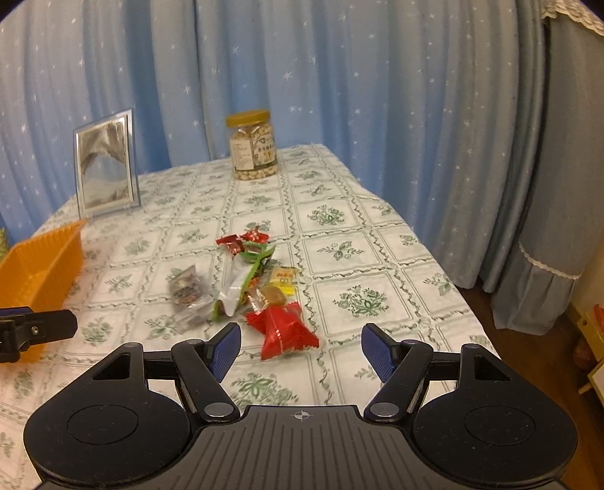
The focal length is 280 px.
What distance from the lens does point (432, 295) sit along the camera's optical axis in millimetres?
268

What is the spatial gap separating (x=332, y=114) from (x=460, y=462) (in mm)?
910

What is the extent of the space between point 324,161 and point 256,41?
441 millimetres

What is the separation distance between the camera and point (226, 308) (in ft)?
0.816

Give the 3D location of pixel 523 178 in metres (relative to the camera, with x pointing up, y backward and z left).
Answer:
(0.334, -0.849, -0.899)

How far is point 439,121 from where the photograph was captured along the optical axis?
0.826 m

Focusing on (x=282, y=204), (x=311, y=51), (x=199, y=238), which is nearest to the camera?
(x=199, y=238)

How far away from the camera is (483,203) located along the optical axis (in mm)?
1004

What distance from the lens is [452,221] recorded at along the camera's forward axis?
3.687 feet

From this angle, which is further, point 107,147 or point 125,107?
point 125,107

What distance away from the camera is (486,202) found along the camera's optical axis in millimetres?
992

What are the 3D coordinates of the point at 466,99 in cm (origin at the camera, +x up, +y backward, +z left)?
(60.7, -79.9, -61.7)

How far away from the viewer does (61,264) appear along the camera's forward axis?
0.947 ft

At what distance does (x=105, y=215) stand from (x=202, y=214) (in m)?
0.258

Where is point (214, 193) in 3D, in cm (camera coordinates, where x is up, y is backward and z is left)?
(13.3, -52.9, 17.2)

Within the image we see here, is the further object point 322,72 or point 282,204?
point 322,72

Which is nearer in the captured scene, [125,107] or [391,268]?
[391,268]

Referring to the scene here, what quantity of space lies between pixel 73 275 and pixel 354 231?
1.423 feet

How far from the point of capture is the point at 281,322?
217 millimetres

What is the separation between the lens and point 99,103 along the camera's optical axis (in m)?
0.613

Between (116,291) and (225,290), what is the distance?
0.175 m

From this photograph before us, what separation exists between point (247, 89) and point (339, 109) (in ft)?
0.973

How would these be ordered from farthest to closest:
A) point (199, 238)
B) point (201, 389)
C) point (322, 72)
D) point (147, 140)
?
1. point (147, 140)
2. point (322, 72)
3. point (199, 238)
4. point (201, 389)
